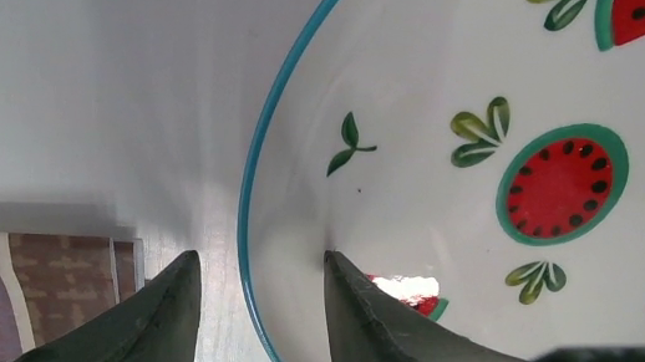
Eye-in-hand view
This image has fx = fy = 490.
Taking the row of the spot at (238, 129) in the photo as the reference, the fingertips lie below it.
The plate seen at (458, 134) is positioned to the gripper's right.
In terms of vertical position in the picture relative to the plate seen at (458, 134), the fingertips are further down.
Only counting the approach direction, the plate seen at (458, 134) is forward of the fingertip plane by 23 millimetres.
